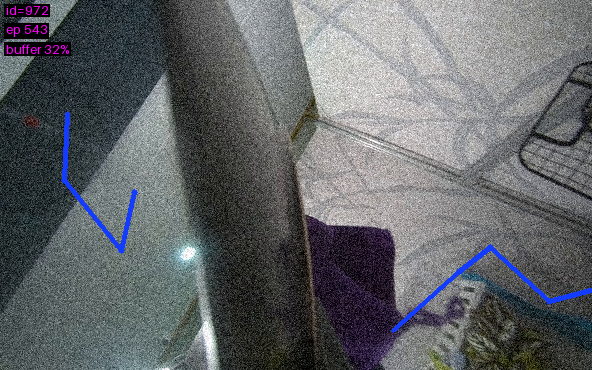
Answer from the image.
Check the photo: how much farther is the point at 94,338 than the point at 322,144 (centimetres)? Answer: Roughly 72 centimetres.
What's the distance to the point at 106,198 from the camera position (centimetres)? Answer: Roughly 133 centimetres.
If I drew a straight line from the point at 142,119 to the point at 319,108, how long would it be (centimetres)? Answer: Roughly 117 centimetres.
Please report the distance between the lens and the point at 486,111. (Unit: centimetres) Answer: Roughly 46 centimetres.
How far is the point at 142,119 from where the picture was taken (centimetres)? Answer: Roughly 132 centimetres.
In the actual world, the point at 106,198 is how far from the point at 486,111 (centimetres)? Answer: Roughly 184 centimetres.
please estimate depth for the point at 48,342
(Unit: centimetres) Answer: Roughly 135 centimetres.
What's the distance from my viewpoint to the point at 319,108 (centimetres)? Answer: Roughly 83 centimetres.
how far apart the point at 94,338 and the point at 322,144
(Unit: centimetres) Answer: Roughly 219 centimetres.
